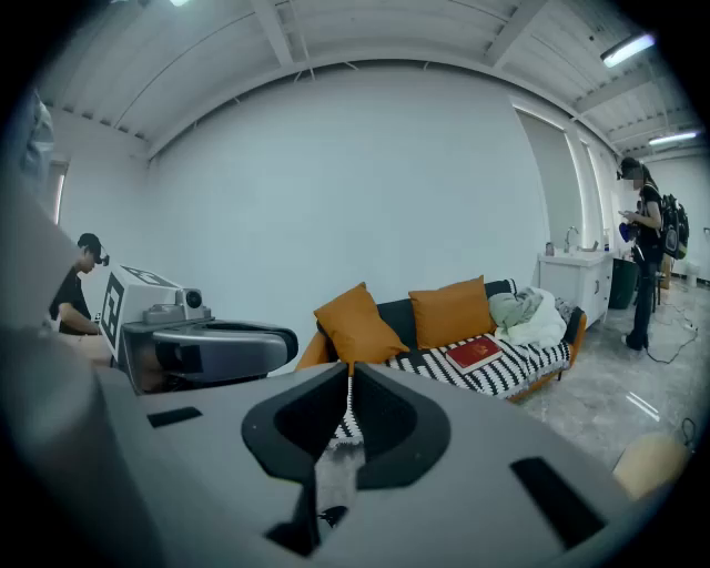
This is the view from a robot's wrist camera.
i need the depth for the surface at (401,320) 42.9 in.
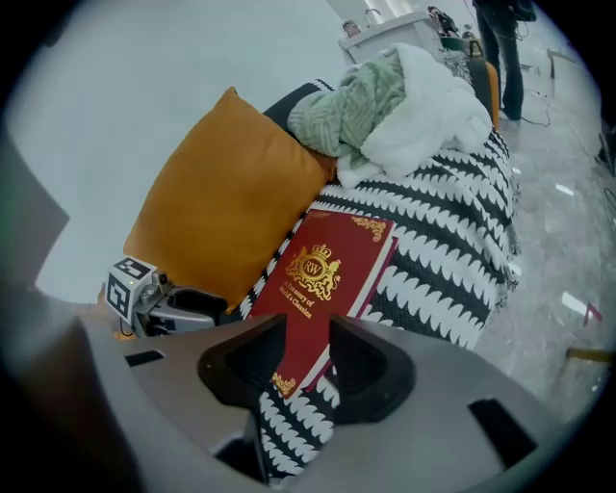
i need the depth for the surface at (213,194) 10.7 in.
